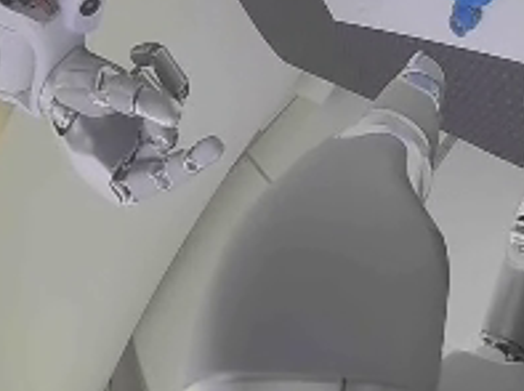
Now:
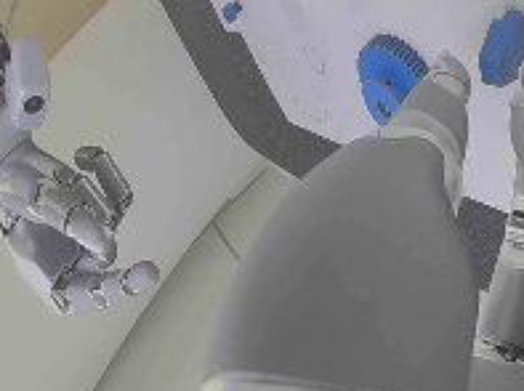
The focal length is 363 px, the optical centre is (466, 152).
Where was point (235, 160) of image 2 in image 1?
[269, 84]
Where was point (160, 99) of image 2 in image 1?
[189, 37]
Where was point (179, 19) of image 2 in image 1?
out of view
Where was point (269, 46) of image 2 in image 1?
out of view
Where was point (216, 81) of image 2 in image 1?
out of view
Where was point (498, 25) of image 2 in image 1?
out of view
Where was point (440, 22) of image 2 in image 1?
out of view
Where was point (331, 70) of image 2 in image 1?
out of view
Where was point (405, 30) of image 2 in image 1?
out of view
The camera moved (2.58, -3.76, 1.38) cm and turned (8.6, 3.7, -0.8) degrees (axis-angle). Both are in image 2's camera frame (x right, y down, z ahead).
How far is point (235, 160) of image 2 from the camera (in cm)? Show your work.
Match in image 1: (269, 84)
Lens distortion: too large to triangulate
Depth by eye ≈ 129.0 cm
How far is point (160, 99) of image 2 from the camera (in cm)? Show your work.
Match in image 1: (189, 37)
Lens distortion: too large to triangulate
Depth by eye ≈ 99.7 cm
